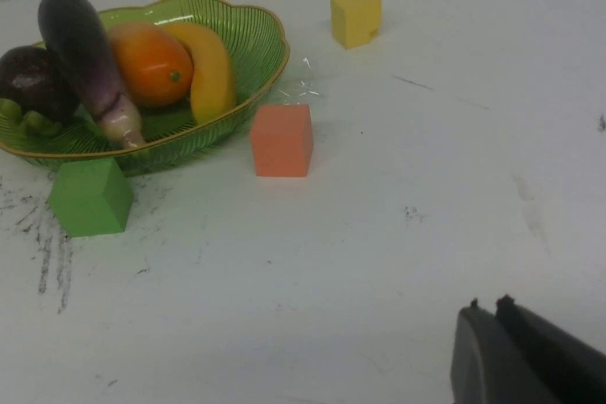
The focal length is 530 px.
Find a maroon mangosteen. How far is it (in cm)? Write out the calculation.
Location: (31, 81)
Endpoints: (7, 52), (55, 130)
Size in the image = sqrt((55 - 7)^2 + (130 - 52)^2) = 92 px
Physical size ≈ 6.7 cm
Depth = focal length * physical size / size in the image = 530 * 6.7 / 92 = 38.6 cm
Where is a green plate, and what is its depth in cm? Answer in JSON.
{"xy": [256, 46], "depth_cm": 45.9}
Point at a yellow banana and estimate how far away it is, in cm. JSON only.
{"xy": [211, 72], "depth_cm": 40.2}
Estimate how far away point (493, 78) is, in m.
0.421
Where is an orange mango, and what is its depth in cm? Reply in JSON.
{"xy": [152, 62], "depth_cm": 39.4}
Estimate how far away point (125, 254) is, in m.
0.325
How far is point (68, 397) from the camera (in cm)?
25.7
